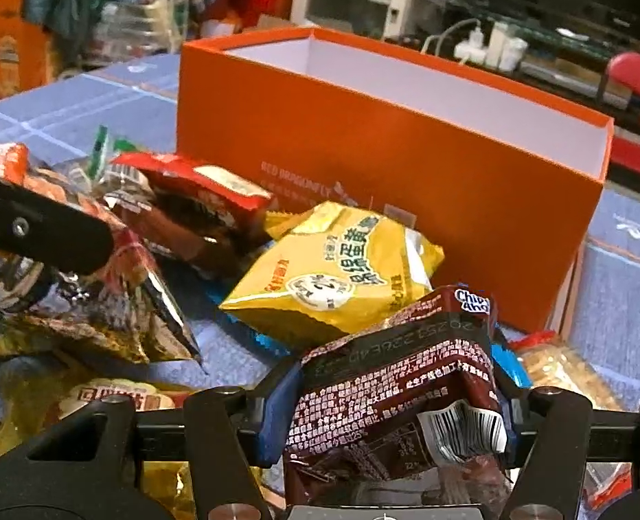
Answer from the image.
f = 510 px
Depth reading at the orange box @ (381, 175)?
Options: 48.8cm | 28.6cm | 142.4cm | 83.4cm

28.6cm

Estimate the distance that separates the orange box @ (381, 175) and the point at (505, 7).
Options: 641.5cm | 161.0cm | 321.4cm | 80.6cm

161.0cm

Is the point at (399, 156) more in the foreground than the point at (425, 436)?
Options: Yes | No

No

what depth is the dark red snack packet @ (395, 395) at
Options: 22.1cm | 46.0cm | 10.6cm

10.6cm

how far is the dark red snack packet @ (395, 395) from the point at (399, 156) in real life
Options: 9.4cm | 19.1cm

19.1cm

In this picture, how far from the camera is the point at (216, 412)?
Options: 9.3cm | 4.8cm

9.3cm

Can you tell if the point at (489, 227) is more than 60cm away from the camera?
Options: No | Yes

No

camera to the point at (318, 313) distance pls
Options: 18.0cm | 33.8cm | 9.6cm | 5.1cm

18.0cm

